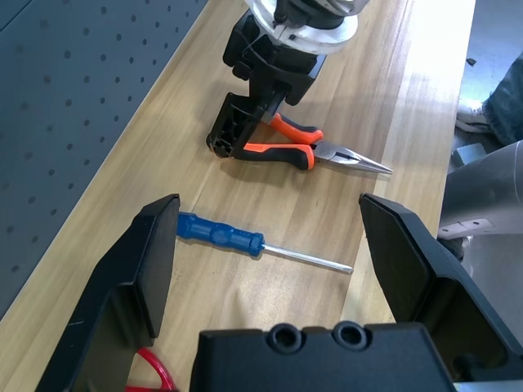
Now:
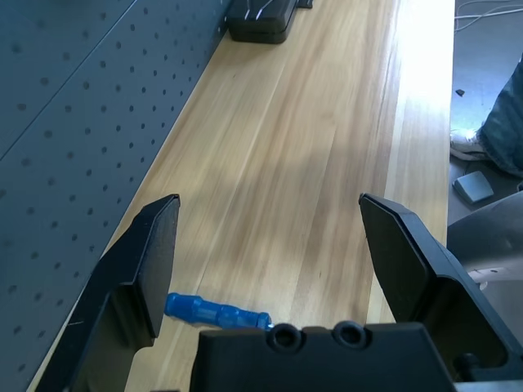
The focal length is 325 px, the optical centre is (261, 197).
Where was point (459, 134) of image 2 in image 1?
[465, 104]
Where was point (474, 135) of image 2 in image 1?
[480, 106]
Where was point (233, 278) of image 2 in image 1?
[229, 201]
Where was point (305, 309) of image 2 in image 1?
[299, 234]
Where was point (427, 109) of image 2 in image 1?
[442, 50]
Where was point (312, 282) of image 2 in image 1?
[308, 210]
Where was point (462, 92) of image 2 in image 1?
[473, 62]
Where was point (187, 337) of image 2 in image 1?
[180, 253]
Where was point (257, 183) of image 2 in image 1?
hidden
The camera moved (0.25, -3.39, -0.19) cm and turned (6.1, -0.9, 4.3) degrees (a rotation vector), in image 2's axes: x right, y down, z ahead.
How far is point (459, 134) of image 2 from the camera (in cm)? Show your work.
Match in image 1: (465, 104)
Lens distortion: small
Without the rotation = (465, 104) rotated by (-6.1, 0.9, -4.3) degrees = (460, 125)
Shift in y = 125 − 134 = -9 px, too small to triangulate
Depth ≈ 113.2 cm
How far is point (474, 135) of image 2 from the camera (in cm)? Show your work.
Match in image 1: (480, 106)
Lens distortion: small
Without the rotation = (480, 106) rotated by (-6.1, 0.9, -4.3) degrees = (476, 126)
Shift in y = 126 − 135 = -9 px, too small to triangulate
Depth ≈ 109.9 cm
